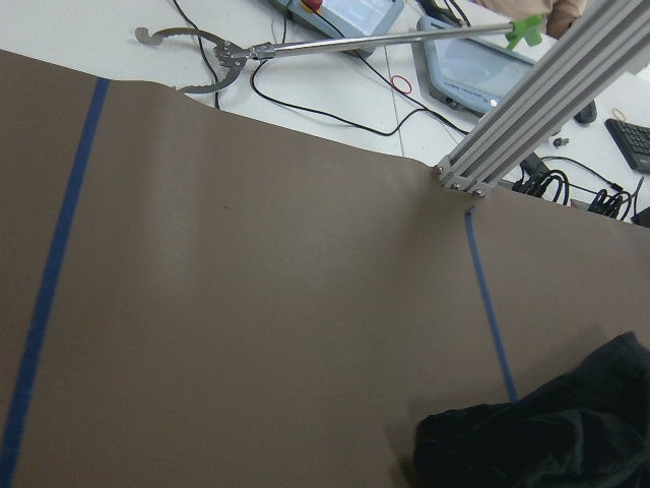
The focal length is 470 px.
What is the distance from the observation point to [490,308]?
19.38 inches

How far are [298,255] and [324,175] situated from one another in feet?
0.353

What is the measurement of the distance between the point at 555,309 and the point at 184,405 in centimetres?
41.2

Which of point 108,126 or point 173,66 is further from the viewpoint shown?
point 173,66

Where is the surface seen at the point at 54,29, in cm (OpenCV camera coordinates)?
(-33.6, -26.9, 58.2)

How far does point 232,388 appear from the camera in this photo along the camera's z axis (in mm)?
348

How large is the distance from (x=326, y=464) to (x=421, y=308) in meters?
0.174

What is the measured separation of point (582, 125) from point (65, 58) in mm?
995

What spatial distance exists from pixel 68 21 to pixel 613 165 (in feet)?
3.377

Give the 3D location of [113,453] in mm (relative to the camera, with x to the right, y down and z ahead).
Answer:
(-134, 131, 298)

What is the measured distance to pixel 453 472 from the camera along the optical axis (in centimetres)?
37.8

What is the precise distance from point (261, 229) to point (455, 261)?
21.5 cm

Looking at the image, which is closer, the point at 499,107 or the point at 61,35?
the point at 499,107

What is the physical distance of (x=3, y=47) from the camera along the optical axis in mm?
538

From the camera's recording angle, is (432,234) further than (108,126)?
Yes

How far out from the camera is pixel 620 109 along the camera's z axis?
116.5cm

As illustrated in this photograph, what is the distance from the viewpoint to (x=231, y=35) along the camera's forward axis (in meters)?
0.712

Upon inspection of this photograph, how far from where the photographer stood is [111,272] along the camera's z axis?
1.164 feet

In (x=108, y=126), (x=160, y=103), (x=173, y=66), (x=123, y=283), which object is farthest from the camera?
(x=173, y=66)

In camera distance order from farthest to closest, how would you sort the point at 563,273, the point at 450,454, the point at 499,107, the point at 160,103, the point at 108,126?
1. the point at 563,273
2. the point at 499,107
3. the point at 160,103
4. the point at 108,126
5. the point at 450,454

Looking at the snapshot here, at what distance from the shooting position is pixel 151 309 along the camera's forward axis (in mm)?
354

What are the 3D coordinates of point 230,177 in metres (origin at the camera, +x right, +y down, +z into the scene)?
(-0.090, -0.065, 0.444)

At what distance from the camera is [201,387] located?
0.340 meters
